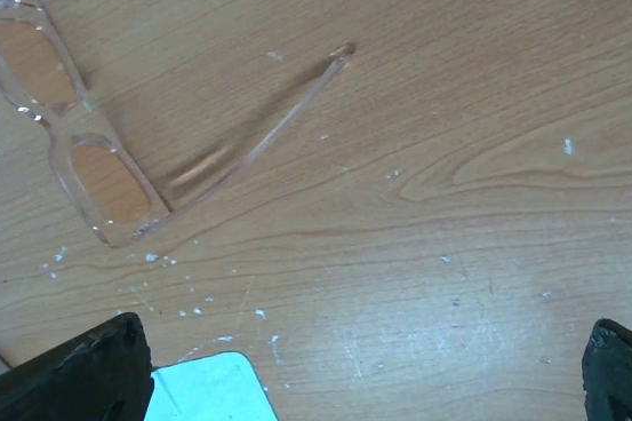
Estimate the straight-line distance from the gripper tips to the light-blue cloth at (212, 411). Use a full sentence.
From the end effector fingertips to the light-blue cloth at (212, 411) it is 25.2 centimeters.
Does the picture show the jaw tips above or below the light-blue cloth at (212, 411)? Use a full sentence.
In the picture, the jaw tips are above the light-blue cloth at (212, 411).
